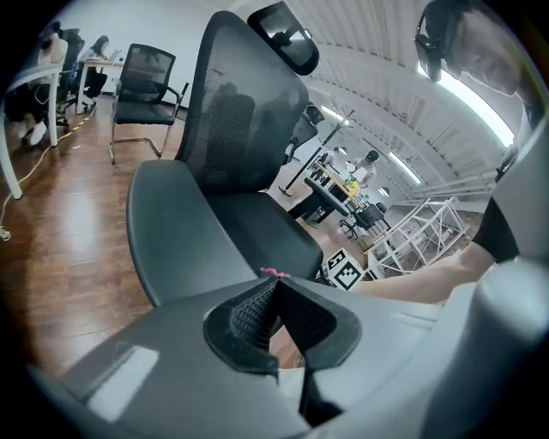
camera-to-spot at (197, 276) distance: 0.08m.
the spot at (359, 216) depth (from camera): 2.52m.
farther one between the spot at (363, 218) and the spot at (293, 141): The spot at (363, 218).
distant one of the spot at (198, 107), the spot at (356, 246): The spot at (356, 246).
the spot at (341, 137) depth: 3.78m.
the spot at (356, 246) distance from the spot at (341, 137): 3.72m.
